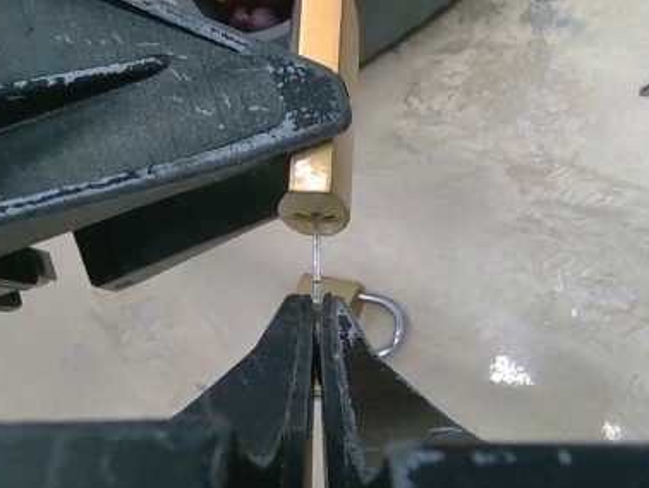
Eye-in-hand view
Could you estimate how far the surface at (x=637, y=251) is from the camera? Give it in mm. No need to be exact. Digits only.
262
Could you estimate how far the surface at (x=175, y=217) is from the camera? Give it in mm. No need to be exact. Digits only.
185
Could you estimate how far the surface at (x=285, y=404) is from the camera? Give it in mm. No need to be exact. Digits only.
86
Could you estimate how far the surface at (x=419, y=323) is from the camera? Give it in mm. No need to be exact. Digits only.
294
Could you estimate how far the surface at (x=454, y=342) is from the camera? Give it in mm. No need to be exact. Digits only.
282
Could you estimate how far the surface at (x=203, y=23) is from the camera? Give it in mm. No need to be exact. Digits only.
125
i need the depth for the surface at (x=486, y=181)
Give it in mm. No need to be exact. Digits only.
310
